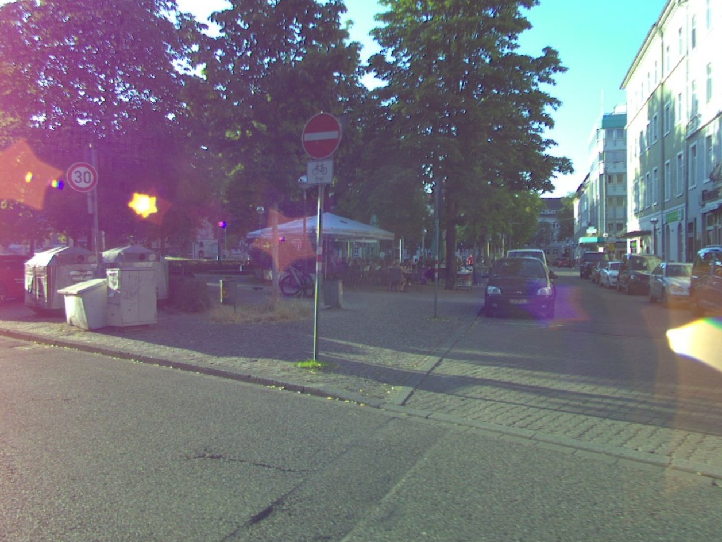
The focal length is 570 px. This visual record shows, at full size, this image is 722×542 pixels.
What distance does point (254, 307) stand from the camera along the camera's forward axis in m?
14.6

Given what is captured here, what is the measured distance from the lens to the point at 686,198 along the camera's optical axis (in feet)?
112

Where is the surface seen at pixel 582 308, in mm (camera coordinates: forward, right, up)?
(17563, 6669, -1088)

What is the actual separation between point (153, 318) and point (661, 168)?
39.1 m

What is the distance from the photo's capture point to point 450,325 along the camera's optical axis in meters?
12.5

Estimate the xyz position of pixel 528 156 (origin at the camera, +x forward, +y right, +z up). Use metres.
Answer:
(22.36, 6.49, 4.35)

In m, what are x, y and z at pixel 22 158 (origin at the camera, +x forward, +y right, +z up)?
(17.86, -10.85, 3.48)

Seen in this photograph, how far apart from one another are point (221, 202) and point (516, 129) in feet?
38.7

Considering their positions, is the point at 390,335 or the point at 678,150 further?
the point at 678,150

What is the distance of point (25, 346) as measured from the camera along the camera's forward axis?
9.67m

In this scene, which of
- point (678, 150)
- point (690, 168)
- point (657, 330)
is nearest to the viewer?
point (657, 330)

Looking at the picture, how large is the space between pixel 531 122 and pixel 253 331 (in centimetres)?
1655

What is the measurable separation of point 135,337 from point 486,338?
6205mm

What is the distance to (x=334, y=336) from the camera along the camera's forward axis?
994 centimetres

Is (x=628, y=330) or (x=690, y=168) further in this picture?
(x=690, y=168)

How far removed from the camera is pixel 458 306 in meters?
16.3

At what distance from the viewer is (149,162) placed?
15.5 meters

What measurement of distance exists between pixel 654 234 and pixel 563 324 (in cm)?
3454

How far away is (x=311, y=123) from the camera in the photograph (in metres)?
7.43

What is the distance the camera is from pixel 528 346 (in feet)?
31.4

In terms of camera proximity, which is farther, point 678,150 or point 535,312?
point 678,150

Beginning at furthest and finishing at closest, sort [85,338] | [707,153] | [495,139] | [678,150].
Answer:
[678,150]
[707,153]
[495,139]
[85,338]

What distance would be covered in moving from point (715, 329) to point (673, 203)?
94.0 feet
